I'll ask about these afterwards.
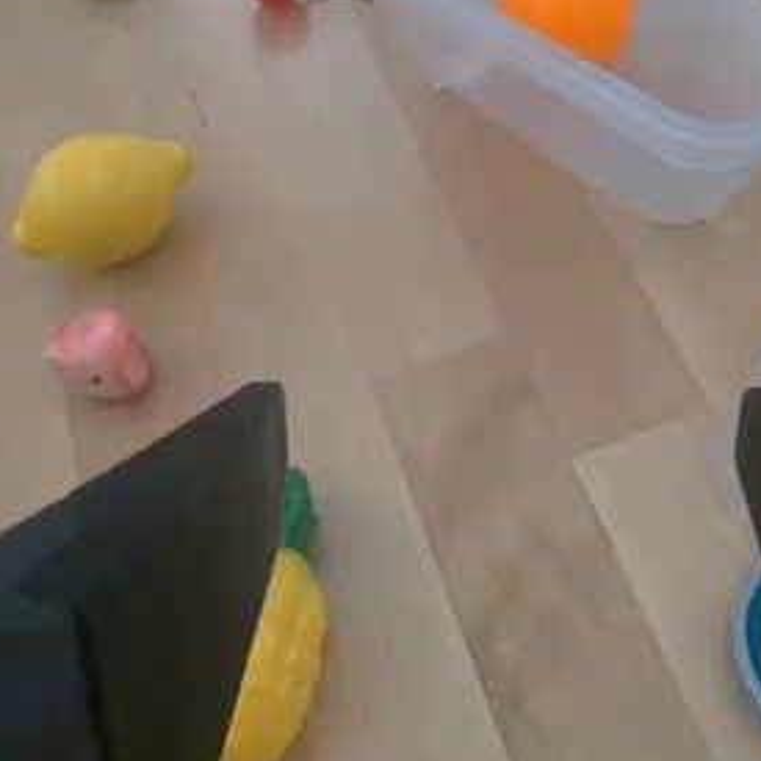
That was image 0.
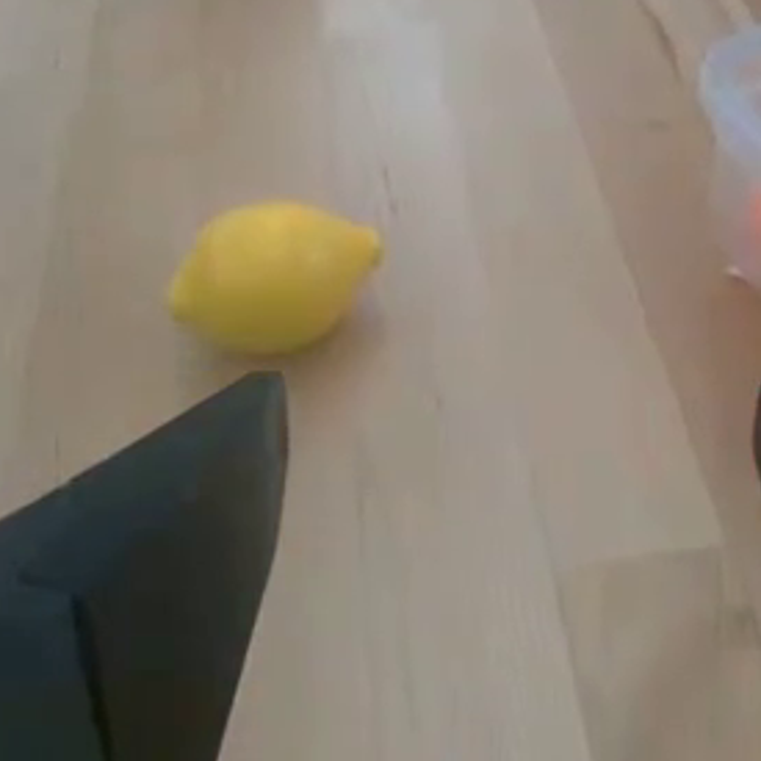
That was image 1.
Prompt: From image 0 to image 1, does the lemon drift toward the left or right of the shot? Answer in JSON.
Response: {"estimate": "right"}

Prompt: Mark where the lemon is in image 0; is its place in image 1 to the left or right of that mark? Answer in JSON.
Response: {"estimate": "right"}

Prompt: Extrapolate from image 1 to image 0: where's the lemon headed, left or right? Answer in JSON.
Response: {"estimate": "left"}

